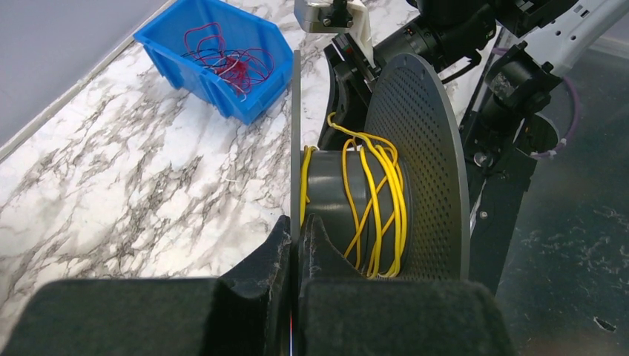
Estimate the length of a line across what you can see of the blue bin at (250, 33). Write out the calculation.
True size ≈ 25.6 cm
Edge pixels: (156, 17), (283, 90)
Apparent size = √((283 - 156)² + (90 - 17)²) = 146 px
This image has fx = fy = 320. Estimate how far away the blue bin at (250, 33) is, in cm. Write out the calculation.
Distance = focal length · true size / apparent size = 320 · 25.6 / 146 = 56.1 cm
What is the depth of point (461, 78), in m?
0.617
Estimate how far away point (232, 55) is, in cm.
63.4
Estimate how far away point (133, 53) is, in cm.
69.1
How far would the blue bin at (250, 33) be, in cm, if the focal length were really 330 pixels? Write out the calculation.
Distance = focal length · true size / apparent size = 330 · 25.6 / 146 = 57.9 cm
